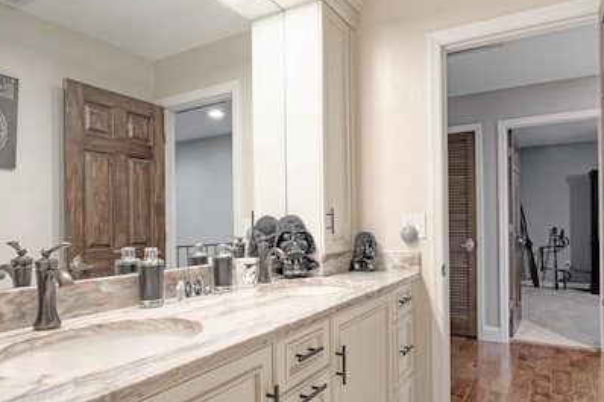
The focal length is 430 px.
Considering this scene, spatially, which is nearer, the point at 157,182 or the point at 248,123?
the point at 157,182

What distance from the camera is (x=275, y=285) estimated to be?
191 centimetres

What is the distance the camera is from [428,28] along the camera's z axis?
2.29 meters

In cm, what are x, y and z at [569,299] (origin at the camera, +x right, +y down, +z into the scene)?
(393, 145, 595)

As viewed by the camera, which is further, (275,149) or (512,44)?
(512,44)

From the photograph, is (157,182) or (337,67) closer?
(157,182)

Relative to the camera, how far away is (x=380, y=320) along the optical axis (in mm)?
1736

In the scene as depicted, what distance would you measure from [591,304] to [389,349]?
17.4ft

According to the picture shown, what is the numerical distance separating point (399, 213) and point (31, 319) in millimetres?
1742

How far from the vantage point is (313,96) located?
87.9 inches

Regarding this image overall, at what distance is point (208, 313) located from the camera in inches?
51.3

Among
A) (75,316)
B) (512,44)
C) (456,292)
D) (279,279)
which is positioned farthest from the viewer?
(456,292)

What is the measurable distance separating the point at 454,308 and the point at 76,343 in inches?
147

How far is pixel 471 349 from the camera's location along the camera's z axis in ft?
12.1

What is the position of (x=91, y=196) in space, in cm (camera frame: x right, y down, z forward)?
(-67, -1, 142)

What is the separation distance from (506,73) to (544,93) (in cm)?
54

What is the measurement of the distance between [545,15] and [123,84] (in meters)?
1.89

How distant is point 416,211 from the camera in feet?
7.48

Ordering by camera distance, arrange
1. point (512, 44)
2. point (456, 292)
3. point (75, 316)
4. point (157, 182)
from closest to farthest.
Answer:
point (75, 316) → point (157, 182) → point (512, 44) → point (456, 292)

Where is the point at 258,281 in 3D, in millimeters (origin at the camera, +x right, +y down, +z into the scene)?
(-190, 368, 1928)

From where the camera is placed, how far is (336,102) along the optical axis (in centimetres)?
235

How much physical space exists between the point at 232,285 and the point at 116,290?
514 millimetres

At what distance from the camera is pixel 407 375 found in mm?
2052
